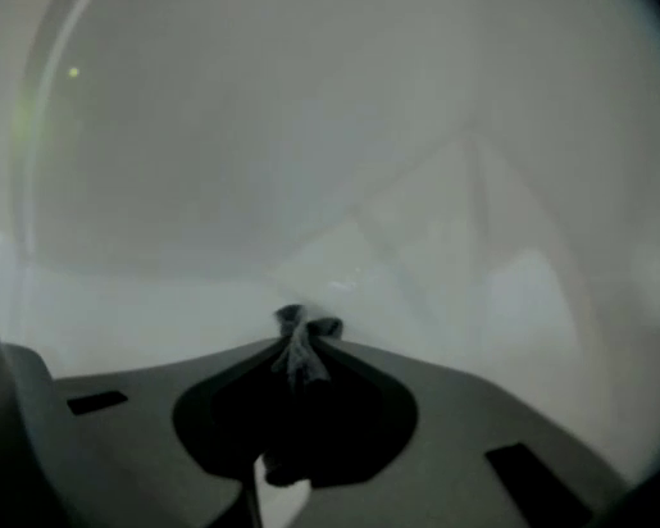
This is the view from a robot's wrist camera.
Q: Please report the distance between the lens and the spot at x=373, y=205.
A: 12.7 cm
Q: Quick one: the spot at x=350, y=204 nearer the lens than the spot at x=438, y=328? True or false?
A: false
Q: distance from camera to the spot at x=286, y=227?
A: 14.6 cm
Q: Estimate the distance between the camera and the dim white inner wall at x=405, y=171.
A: 11.9 cm
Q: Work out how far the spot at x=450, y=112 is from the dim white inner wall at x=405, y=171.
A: 5.8 cm
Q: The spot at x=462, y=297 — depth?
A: 10.3 cm
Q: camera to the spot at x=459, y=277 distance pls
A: 10.5 cm
